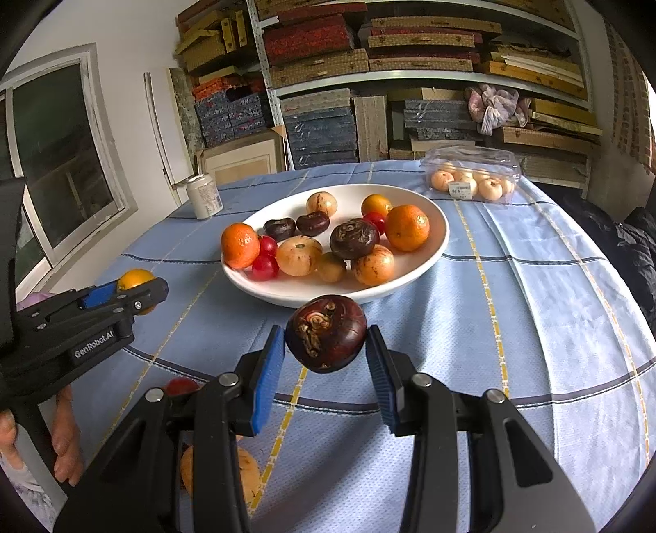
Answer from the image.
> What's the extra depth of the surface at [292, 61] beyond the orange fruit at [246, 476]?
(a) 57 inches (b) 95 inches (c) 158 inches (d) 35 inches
d
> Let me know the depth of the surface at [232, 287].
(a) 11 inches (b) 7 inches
a
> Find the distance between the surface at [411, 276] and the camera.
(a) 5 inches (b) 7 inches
b
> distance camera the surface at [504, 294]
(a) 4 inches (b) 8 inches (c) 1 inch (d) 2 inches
b
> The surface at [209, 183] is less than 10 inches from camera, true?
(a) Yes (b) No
b
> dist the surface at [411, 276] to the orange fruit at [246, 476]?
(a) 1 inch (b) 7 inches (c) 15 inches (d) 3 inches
b
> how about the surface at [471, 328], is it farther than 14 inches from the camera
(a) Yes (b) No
b
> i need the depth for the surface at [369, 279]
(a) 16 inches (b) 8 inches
b
